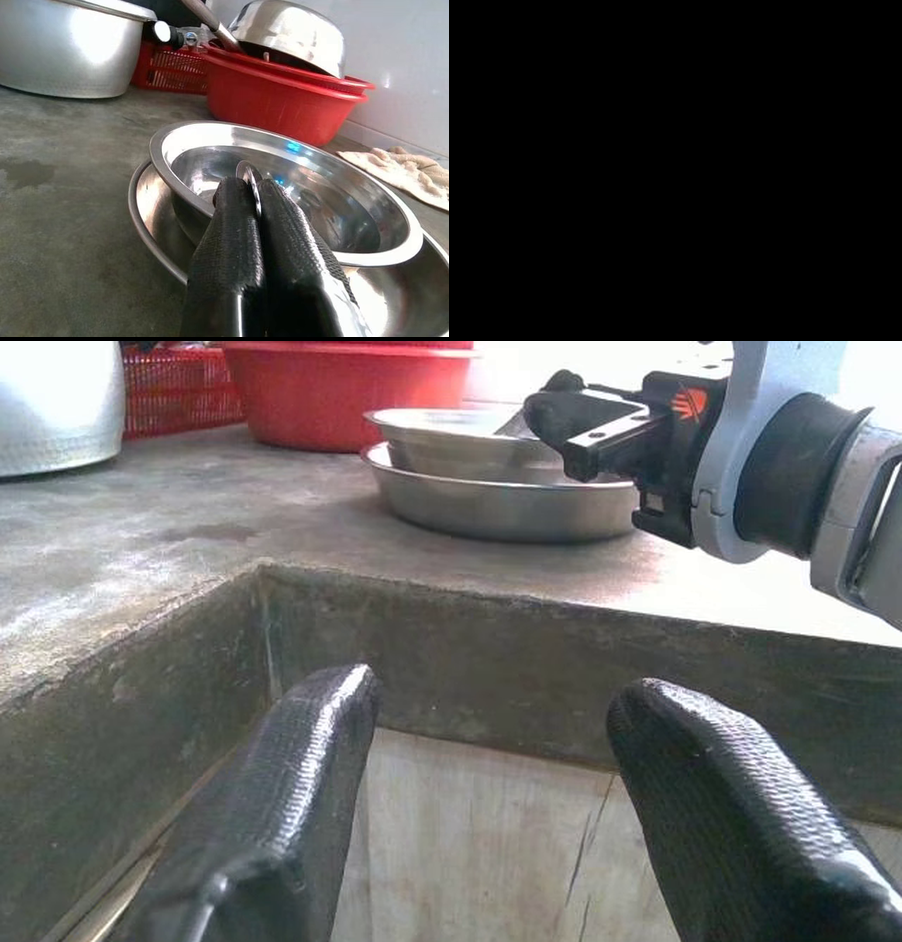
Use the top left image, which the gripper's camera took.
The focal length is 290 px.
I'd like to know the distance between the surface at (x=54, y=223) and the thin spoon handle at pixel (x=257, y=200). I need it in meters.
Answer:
0.134
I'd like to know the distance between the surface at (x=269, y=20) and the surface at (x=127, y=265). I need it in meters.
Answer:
0.374
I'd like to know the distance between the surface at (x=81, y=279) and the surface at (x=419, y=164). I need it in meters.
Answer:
0.524
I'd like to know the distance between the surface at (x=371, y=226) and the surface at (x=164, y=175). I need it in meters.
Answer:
0.130
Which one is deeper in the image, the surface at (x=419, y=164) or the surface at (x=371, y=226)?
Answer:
surface at (x=419, y=164)
